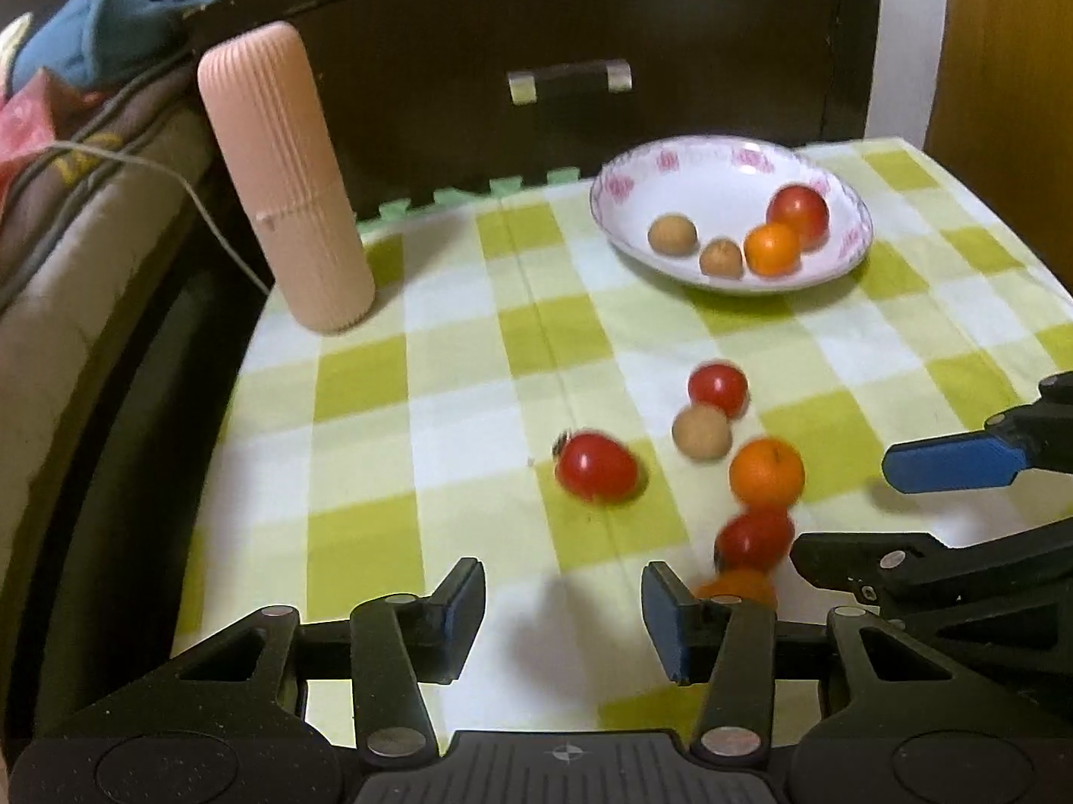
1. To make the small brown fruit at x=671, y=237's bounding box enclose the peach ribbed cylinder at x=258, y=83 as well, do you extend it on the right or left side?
left
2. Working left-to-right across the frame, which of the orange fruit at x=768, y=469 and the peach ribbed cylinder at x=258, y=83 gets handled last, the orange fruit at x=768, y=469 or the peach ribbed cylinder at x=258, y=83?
the orange fruit
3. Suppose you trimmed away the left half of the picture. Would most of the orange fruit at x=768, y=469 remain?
yes
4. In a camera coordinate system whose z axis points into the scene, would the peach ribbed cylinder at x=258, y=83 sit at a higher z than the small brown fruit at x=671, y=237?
no
